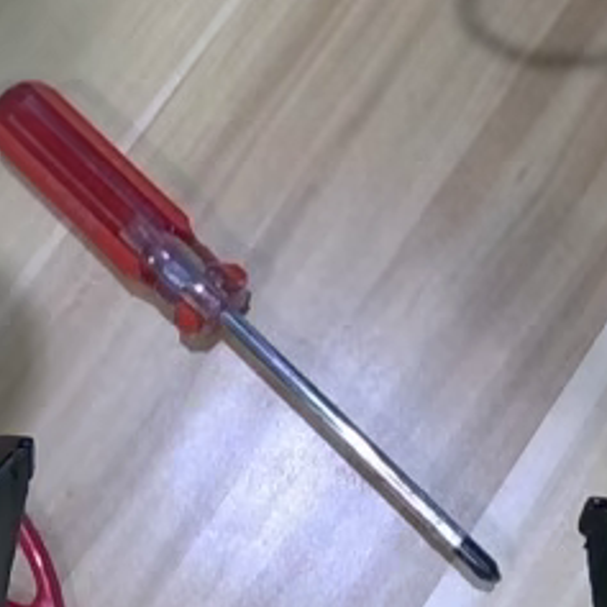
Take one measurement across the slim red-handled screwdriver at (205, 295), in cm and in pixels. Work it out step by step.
Physical span ≈ 18.3 cm
Opposite edges: (2, 97), (498, 579)
Span in the image = √((498 − 2)² + (579 − 97)²) = 692 px
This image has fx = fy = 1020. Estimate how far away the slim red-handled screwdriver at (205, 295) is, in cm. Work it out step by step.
Depth = focal length × physical span / span in the image = 1020 × 18.3 / 692 = 27.0 cm
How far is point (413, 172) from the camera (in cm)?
26.7
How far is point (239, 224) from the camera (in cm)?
27.2
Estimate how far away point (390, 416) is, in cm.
25.6
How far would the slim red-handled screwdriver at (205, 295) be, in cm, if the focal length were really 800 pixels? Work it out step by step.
Depth = focal length × physical span / span in the image = 800 × 18.3 / 692 = 21.2 cm
